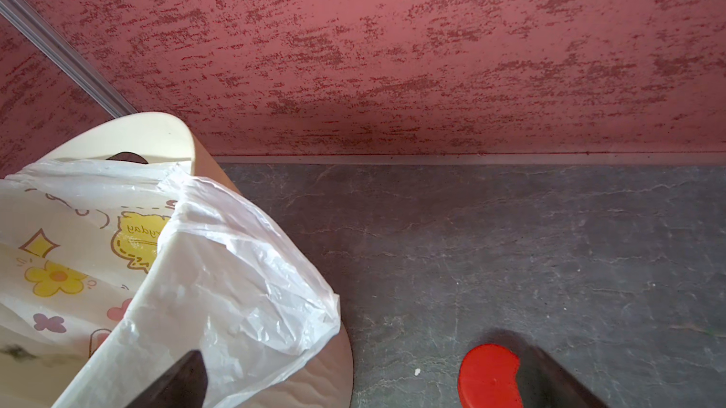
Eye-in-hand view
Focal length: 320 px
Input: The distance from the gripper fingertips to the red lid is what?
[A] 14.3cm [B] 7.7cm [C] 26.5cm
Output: C
